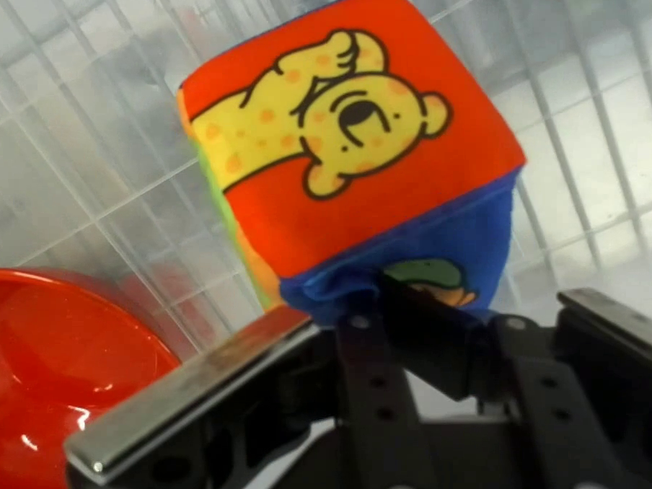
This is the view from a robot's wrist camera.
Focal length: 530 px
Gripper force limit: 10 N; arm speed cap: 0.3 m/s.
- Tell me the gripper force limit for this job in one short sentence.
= The gripper force limit is 10 N.
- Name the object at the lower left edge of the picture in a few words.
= A shiny red bowl
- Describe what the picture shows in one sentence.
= A black and metal gripper is at a soft, colorful toy cube with a yellow cartoon animal on its red face, above a wire grid surface with a shiny red bowl nearby.
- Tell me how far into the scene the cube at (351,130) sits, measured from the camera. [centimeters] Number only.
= 14.9
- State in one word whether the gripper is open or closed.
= Open
